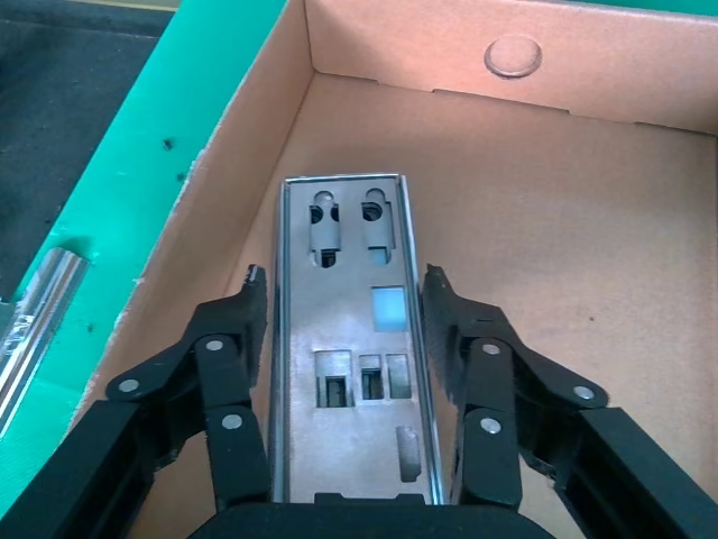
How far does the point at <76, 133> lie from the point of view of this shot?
about 0.330 m

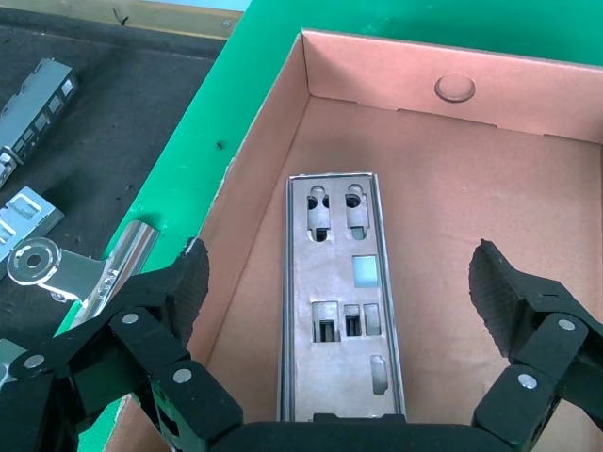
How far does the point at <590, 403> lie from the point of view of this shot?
about 0.101 m

